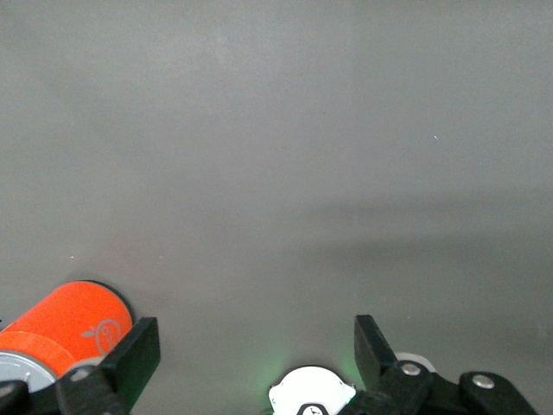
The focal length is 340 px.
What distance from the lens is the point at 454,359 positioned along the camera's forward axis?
687 mm

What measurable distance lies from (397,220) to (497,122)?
228 mm

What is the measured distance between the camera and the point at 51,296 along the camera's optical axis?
0.63m

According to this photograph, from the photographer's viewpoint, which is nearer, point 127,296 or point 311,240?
point 311,240

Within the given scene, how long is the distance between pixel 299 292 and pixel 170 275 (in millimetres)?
260

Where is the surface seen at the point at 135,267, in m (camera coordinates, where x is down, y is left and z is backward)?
(0.113, 0.290, -0.672)

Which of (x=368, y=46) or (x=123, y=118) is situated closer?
(x=368, y=46)

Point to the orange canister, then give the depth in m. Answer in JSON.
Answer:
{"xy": [74, 323], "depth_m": 0.580}

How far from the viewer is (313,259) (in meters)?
0.64

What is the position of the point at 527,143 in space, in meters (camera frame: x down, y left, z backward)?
(-0.114, -0.417, -0.557)

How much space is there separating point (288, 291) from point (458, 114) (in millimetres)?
440

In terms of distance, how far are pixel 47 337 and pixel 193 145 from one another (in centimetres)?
39.5

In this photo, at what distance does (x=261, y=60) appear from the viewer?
546 millimetres

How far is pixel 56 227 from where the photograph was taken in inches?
25.87

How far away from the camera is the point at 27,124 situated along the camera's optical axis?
0.60 m

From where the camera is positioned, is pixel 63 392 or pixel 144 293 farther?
pixel 144 293

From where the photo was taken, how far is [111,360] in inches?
4.52

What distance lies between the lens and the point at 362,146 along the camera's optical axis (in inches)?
22.67
